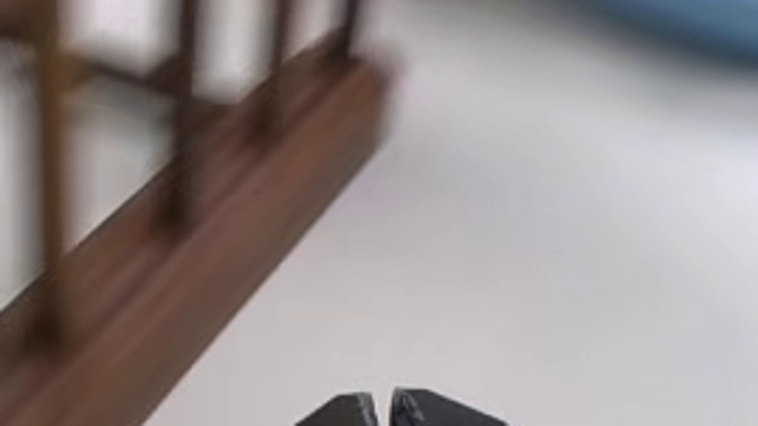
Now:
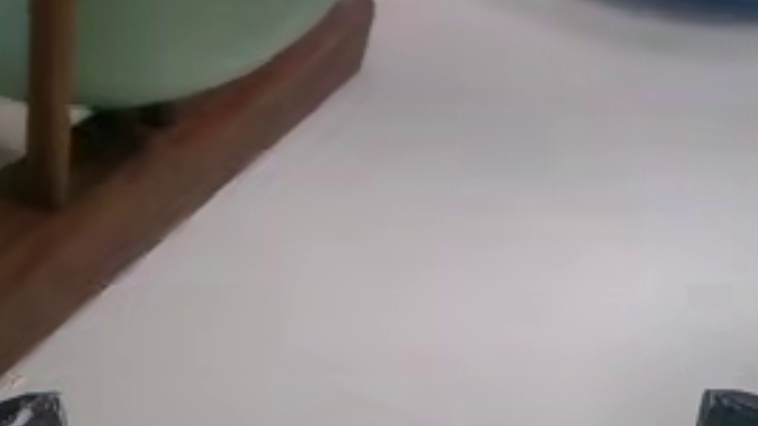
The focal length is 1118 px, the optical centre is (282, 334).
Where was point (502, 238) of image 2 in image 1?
[597, 367]
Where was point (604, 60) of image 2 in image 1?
[692, 138]
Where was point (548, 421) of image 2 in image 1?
out of view
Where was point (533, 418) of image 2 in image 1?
out of view
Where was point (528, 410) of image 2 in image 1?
out of view
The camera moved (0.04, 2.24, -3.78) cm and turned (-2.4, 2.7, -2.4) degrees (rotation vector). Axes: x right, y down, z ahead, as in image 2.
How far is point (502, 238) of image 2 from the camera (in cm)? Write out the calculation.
In image 1: (597, 367)
Lens distortion: small
Corrected for the turn = (597, 367) rotated by (2.4, -2.7, 2.4) degrees = (540, 332)
Parallax in y = 332 - 238 = 94 px
Pixels from centre = 332 - 334 = -2 px
Depth = (focal length * move down - pixels from centre * move ahead) / parallax = (1118 * 2.24 - (-2) * (-3.78)) / 94 = (2504.32 - 7.56) / 94 = 2496.76 / 94 = 26.6 cm
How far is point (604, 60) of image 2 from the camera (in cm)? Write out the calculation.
In image 1: (692, 138)
Lens distortion: small
Corrected for the turn = (692, 138) rotated by (2.4, -2.7, 2.4) degrees = (645, 109)
Parallax in y = 109 - 60 = 49 px
Pixels from centre = 109 - 334 = -225 px
Depth = (focal length * move down - pixels from centre * move ahead) / parallax = (1118 * 2.24 - (-225) * (-3.78)) / 49 = (2504.32 - 850.5) / 49 = 1653.82 / 49 = 33.8 cm
